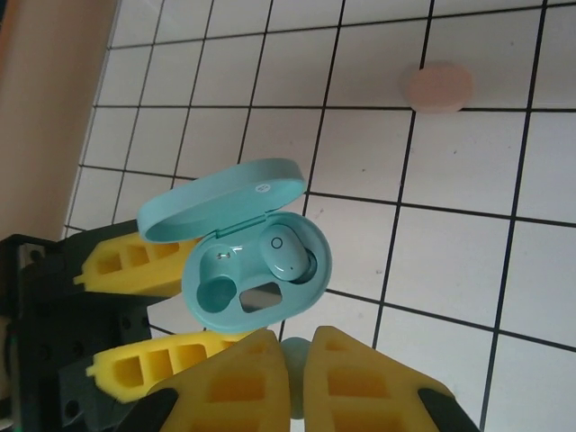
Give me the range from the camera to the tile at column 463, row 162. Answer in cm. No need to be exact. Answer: Roughly 34 cm
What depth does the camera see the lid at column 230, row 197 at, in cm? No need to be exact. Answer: Roughly 11 cm
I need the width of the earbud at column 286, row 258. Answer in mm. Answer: Roughly 14 mm
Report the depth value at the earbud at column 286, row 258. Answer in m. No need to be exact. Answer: Roughly 0.12 m
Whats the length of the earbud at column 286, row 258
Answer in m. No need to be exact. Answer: Roughly 0.02 m
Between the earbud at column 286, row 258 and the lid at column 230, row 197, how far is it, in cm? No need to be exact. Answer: Roughly 3 cm
